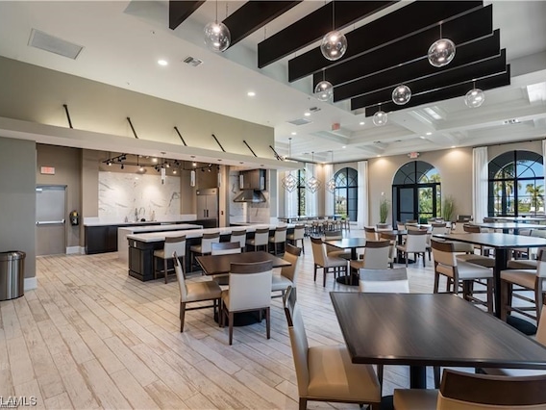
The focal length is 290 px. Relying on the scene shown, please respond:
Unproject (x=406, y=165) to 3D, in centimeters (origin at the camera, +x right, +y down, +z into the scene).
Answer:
(641, -192, 1370)

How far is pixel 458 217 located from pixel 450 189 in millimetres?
1546

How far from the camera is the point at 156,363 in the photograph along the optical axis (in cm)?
284

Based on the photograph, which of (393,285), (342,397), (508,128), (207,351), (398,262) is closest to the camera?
(342,397)

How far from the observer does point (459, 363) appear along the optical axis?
1.29 meters

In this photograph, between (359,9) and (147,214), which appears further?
(147,214)

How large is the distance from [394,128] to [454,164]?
14.0 feet

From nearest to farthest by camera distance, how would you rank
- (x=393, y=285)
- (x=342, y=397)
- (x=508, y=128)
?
1. (x=342, y=397)
2. (x=393, y=285)
3. (x=508, y=128)

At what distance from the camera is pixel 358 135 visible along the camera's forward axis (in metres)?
10.8

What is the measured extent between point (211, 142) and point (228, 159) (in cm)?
66

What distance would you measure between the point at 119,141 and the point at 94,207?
4.80 meters

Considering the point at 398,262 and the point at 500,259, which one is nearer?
the point at 500,259

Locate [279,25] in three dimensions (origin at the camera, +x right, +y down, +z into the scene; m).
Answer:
(0.10, -2.72, 4.38)

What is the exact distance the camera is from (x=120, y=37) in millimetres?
4025

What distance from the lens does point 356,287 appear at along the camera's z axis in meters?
5.26

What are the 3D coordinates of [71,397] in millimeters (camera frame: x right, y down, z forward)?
(-1607, 1540, 2357)

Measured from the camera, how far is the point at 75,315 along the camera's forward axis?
409 cm

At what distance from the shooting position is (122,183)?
10195mm

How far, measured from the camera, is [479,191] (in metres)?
11.2

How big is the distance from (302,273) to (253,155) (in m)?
3.86

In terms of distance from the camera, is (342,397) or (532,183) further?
(532,183)

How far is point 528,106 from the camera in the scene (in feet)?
24.4

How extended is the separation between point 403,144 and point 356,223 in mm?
4868
